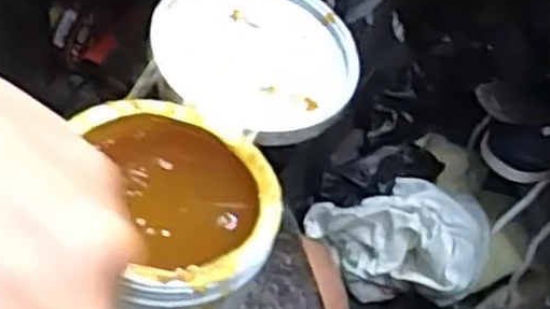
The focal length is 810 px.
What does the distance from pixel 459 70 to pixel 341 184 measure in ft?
0.673

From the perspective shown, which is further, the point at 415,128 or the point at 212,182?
the point at 415,128

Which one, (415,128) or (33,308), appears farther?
(415,128)

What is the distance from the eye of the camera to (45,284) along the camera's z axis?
0.151 m

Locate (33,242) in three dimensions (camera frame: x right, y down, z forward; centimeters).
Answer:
(-4.7, 1.7, 15.3)

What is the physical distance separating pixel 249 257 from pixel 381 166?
55.5cm

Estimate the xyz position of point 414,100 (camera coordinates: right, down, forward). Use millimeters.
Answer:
(156, -60, 918)

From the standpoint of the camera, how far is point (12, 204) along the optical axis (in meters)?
0.154

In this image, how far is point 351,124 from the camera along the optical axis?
3.021 feet

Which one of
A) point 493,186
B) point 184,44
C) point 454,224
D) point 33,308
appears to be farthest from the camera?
point 493,186

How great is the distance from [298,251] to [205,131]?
11.0 cm

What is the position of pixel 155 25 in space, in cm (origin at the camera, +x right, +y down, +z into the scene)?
(-6.3, -6.8, 42.5)

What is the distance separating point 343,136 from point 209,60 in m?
0.500

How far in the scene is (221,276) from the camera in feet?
1.064

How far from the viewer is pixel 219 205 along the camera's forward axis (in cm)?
37.0

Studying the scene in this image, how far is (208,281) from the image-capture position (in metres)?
0.322

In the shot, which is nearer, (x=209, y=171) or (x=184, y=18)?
(x=209, y=171)

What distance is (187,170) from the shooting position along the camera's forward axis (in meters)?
0.380

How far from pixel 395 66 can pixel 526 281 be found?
11.26 inches

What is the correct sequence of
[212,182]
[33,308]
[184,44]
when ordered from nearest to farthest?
[33,308], [212,182], [184,44]

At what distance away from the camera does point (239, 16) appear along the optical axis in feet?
1.456

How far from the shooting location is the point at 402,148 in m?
0.884

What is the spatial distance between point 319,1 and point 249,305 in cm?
17.1
